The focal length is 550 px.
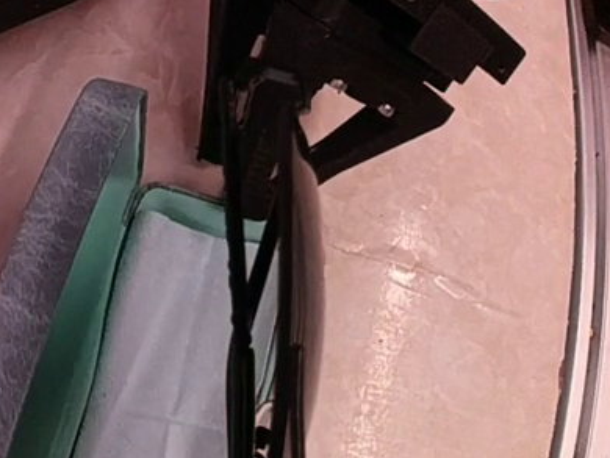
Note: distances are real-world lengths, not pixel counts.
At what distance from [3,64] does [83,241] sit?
0.141m

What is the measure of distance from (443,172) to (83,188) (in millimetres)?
172

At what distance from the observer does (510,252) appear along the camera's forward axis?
0.820 ft

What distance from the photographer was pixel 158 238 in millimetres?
186

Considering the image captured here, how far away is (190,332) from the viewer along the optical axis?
18.1 cm

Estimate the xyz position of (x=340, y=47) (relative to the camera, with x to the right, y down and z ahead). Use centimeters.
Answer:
(1.1, -5.2, 15.2)

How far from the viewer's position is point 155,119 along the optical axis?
225mm

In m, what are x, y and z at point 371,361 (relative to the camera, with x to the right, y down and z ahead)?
(0.027, 0.053, 0.217)

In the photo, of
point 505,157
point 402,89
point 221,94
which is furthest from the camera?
point 505,157

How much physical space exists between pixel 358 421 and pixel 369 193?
9.6cm

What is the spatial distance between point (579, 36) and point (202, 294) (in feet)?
0.961

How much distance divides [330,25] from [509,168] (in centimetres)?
15.6

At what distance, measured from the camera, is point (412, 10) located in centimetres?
12.6

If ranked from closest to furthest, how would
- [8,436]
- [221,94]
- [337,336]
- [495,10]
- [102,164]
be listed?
[8,436] → [102,164] → [221,94] → [337,336] → [495,10]

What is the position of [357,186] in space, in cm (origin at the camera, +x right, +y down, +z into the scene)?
(2.3, -1.8, 23.9)

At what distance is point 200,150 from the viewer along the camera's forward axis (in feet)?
0.697

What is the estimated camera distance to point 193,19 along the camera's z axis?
24.5 centimetres

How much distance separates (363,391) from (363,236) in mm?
64

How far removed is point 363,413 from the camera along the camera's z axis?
21.0cm

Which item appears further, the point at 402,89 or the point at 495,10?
the point at 495,10

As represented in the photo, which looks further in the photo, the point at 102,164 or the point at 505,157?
the point at 505,157

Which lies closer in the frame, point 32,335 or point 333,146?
point 32,335

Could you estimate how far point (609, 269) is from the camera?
0.264 m
